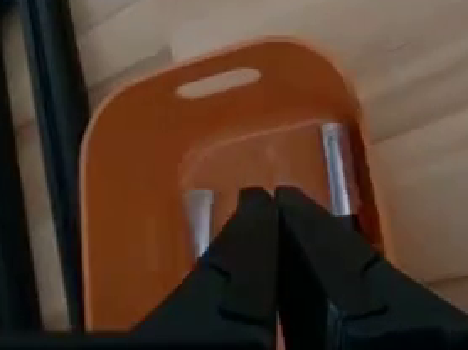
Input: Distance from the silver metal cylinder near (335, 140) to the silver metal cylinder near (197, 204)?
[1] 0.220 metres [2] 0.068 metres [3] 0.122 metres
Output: [2]
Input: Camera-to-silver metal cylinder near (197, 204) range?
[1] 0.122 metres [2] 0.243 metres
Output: [2]
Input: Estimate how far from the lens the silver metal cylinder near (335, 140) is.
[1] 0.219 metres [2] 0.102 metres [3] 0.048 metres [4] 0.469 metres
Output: [1]
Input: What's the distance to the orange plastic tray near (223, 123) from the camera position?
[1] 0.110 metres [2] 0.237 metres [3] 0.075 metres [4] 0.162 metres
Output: [2]
